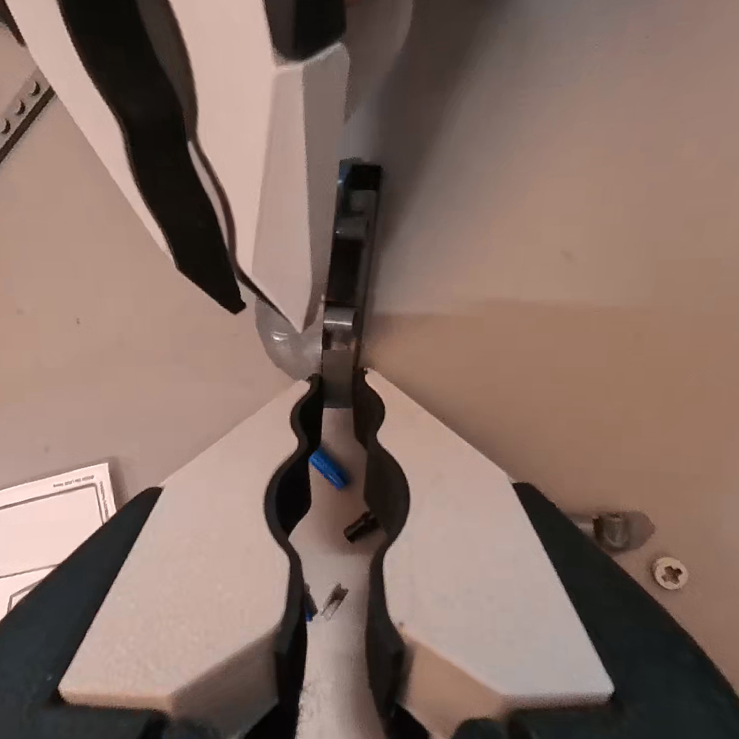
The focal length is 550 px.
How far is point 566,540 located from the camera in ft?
0.271

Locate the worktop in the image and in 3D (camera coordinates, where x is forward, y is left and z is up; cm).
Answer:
[680,276], at (14.9, -7.8, 2.1)

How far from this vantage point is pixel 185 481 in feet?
0.302

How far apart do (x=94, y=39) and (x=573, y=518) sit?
0.152 meters

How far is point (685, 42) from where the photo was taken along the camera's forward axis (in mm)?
153

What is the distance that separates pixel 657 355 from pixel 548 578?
9.3 centimetres

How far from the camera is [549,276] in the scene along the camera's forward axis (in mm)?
155

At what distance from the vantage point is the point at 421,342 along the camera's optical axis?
0.526 ft

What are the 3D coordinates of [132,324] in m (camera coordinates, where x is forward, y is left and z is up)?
(0.179, 0.078, 0.013)

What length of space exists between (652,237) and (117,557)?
0.145 meters

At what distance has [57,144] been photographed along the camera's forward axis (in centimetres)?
18.9

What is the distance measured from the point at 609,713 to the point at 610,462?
97 mm

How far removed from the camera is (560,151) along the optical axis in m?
0.157

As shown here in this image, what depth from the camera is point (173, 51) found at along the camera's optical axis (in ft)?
0.396

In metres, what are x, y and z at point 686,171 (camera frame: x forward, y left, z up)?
(0.151, -0.079, 0.047)
